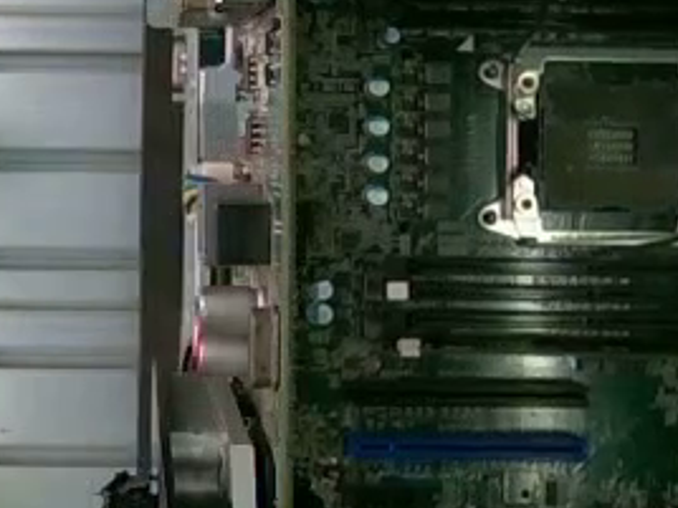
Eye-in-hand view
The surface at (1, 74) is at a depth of 38 cm.
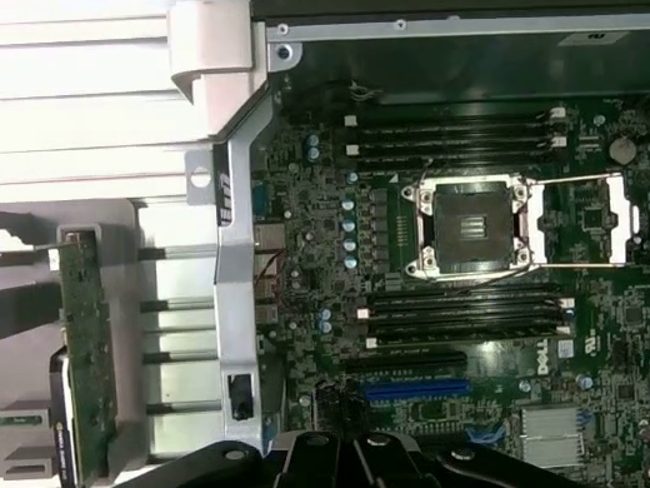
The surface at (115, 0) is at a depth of 37 cm.
